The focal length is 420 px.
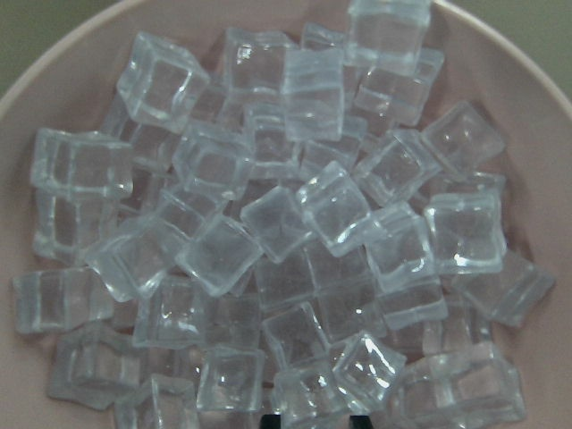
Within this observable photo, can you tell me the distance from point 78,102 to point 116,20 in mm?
33

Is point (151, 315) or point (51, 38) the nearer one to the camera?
point (151, 315)

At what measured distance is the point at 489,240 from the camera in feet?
0.53

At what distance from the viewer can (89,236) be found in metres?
0.16

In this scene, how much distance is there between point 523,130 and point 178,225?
13.6 cm

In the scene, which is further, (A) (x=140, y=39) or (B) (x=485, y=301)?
(B) (x=485, y=301)

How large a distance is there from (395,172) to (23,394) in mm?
165

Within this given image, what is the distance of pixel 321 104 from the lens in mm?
161

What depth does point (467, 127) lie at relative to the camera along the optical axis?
0.16 metres

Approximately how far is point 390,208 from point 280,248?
46 mm

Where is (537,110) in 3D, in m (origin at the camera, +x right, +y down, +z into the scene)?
(0.090, -0.038, 0.148)

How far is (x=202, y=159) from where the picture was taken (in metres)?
0.16

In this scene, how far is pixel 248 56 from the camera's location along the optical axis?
0.16 meters

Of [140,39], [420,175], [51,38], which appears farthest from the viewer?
[51,38]

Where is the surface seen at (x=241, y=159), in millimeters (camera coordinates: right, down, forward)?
(-18, -23, 163)

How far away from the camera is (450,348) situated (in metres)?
0.17

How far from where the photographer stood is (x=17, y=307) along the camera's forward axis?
0.15m

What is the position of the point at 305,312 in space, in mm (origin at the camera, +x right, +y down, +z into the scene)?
(8, 38, 167)

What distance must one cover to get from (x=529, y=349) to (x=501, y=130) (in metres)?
0.09

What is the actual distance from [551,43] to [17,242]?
299 millimetres

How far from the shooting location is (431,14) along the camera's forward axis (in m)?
0.14

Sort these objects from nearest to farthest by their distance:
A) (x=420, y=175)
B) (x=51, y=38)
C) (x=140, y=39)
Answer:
(x=140, y=39) → (x=420, y=175) → (x=51, y=38)
